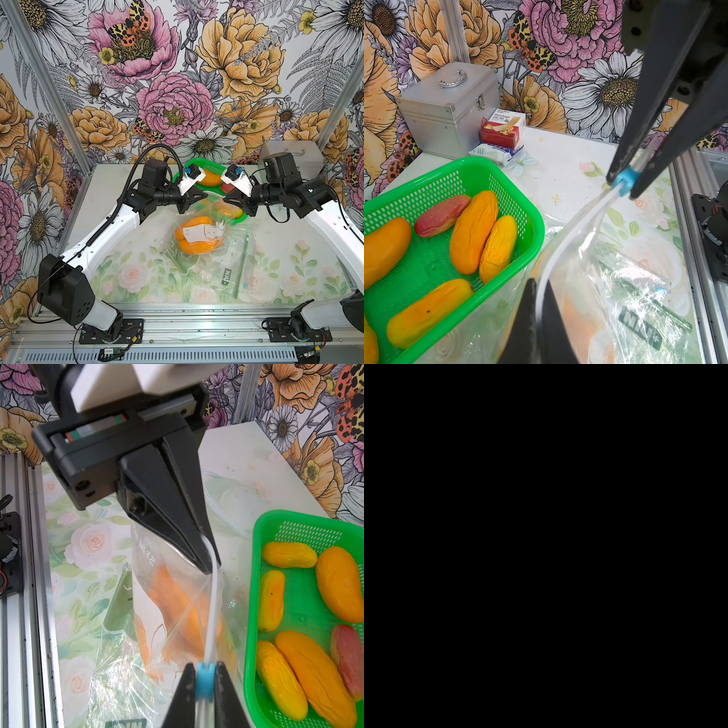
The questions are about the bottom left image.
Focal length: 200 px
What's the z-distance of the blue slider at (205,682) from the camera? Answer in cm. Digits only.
9
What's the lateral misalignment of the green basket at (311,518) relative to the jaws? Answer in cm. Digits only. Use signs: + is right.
23
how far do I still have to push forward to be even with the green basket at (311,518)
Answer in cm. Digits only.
36
